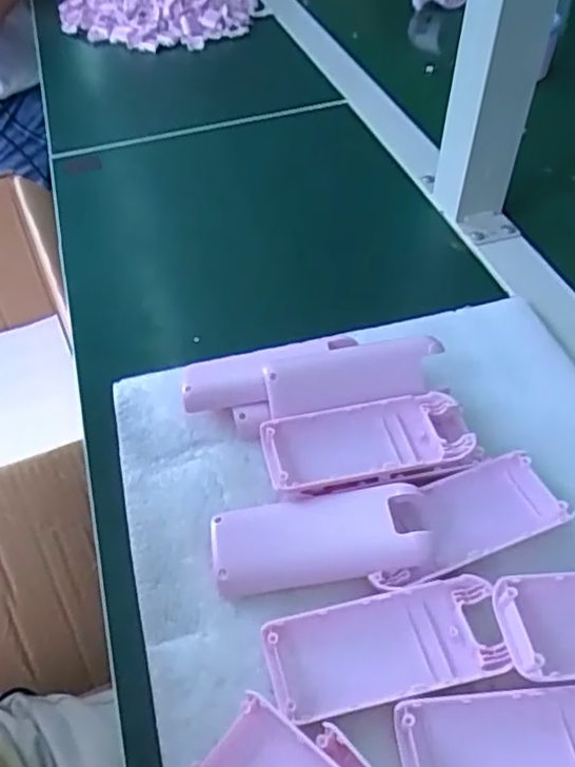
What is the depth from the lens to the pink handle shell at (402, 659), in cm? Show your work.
Edge pixels: (275, 699), (503, 641)
Real size across the line of sight ≈ 10.2 cm
Size in the image = √((503 - 275)² + (699 - 641)²) = 235 px
Focal length ≈ 670 px
Depth = focal length · real size / size in the image = 670 · 10.2 / 235 = 29.1 cm
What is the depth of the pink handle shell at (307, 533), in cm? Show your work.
Edge pixels: (213, 571), (431, 534)
Real size across the line of sight ≈ 10.8 cm
Size in the image = √((431 - 213)² + (571 - 534)²) = 221 px
Depth = focal length · real size / size in the image = 670 · 10.8 / 221 = 32.7 cm
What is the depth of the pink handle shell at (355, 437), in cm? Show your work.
Edge pixels: (268, 468), (475, 434)
Real size across the line of sight ≈ 11.0 cm
Size in the image = √((475 - 268)² + (468 - 434)²) = 210 px
Depth = focal length · real size / size in the image = 670 · 11.0 / 210 = 35.1 cm
